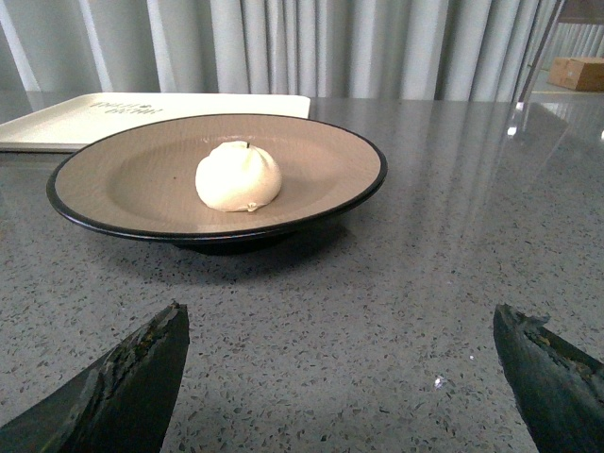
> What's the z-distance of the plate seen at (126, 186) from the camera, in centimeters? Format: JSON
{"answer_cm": 26.9}
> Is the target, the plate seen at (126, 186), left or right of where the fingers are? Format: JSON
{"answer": "left"}
